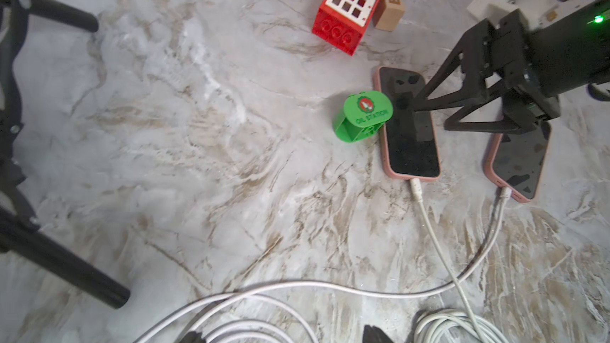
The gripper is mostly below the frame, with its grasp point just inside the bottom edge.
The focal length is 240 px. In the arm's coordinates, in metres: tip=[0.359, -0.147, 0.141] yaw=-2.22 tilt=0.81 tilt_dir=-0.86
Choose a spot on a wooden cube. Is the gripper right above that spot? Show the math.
Wooden cube: pixel (389, 10)
Going straight down, the gripper lands at: (254, 313)
Offset right in the image: about 0.170 m
Offset up in the image: about 0.360 m
Image right, in the arm's axes = (cos(yaw), sin(yaw)) = (cos(-2.22), sin(-2.22)) = (-0.605, -0.797)
Image up, in the arm's axes = (-sin(yaw), cos(yaw)) = (0.797, -0.605)
Move = offset right * image right + offset up * image up = 0.170 * (-0.605, -0.797) + 0.360 * (0.797, -0.605) = (0.184, -0.353) m
Target = tip + move = (0.359, -0.147) + (0.184, -0.353) = (0.543, -0.500) m
Length of the move = sqrt(0.184^2 + (-0.353)^2) = 0.398 m
Lined up (within 0.02 m)? 0.398 >= 0.02, so no
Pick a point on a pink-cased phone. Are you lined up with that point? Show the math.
Pink-cased phone: pixel (389, 171)
Going straight down, the gripper lands at: (254, 313)
Offset right in the image: about 0.153 m
Offset up in the image: about 0.142 m
Image right, in the arm's axes = (cos(yaw), sin(yaw)) = (cos(-2.22), sin(-2.22)) = (-0.605, -0.797)
Image up, in the arm's axes = (-sin(yaw), cos(yaw)) = (0.797, -0.605)
Move = offset right * image right + offset up * image up = 0.153 * (-0.605, -0.797) + 0.142 * (0.797, -0.605) = (0.021, -0.208) m
Target = tip + move = (0.359, -0.147) + (0.021, -0.208) = (0.380, -0.355) m
Length of the move = sqrt(0.021^2 + (-0.208)^2) = 0.209 m
Lined up (within 0.02 m)? 0.209 >= 0.02, so no
